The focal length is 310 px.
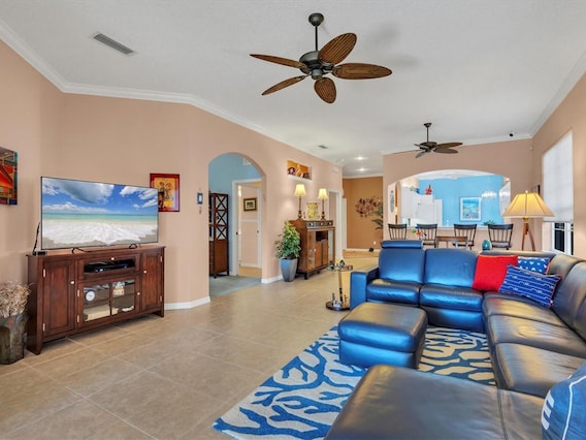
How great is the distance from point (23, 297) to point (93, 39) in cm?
250

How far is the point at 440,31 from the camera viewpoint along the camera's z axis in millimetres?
2848

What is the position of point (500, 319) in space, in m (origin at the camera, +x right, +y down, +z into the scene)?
(1.67, 0.80, 2.50)

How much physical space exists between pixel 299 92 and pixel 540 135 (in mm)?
4502

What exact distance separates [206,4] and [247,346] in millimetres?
3054

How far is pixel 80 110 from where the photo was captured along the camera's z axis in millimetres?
4043

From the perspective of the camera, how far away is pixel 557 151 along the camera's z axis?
4574 millimetres

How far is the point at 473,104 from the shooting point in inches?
184

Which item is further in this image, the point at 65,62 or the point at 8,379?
the point at 65,62

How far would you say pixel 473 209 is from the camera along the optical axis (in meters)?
9.82

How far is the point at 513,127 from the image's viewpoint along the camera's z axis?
576 centimetres

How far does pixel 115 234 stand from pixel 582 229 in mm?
5266

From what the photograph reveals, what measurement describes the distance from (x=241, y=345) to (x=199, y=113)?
330 centimetres

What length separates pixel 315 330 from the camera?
356cm

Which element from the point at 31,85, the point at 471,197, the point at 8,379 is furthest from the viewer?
the point at 471,197

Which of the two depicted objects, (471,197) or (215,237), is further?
(471,197)

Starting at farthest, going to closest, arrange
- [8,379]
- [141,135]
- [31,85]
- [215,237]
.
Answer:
[215,237] > [141,135] > [31,85] > [8,379]

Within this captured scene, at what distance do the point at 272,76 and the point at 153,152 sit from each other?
1.95 m

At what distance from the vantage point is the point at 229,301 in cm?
486

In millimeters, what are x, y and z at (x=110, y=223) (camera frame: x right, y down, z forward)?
(-2091, 41, 3619)

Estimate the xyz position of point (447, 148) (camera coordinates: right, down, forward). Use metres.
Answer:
(2.82, -1.31, 5.70)

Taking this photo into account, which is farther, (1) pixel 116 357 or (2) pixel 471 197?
(2) pixel 471 197

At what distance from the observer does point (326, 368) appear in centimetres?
264
